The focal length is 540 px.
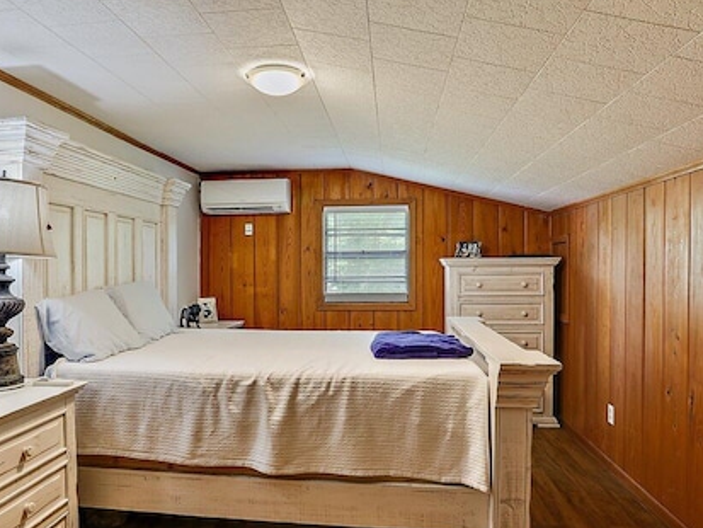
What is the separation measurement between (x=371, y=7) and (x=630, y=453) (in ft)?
9.17

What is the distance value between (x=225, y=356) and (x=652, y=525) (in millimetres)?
2191

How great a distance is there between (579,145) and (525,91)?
2.19 feet

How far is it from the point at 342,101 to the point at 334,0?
1.11 metres

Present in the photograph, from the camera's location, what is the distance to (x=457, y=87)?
229cm

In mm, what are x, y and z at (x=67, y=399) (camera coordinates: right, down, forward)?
(-1142, 543, 2080)

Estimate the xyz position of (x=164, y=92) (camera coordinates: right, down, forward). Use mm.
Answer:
(-947, -859, 2696)

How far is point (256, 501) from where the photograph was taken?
7.32ft

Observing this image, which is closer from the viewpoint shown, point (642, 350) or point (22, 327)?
point (22, 327)

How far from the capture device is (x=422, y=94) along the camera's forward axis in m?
2.47

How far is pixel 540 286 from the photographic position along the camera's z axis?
4355mm

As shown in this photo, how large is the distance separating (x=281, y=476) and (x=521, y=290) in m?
2.78

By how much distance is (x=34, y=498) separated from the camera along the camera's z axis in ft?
6.12

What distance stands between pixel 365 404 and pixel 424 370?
0.29m

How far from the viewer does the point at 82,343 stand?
8.11 ft

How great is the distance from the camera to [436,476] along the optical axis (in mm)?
2124

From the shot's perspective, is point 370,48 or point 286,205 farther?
point 286,205

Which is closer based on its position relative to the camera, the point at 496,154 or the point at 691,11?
the point at 691,11

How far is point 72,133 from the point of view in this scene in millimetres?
2939

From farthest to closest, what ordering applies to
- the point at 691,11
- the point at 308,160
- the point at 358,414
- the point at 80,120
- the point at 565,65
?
the point at 308,160 > the point at 80,120 > the point at 358,414 > the point at 565,65 > the point at 691,11

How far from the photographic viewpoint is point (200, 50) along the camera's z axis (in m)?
2.18

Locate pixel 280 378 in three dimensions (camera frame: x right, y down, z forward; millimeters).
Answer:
(-299, 477, 2210)

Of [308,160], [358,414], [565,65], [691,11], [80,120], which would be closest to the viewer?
[691,11]
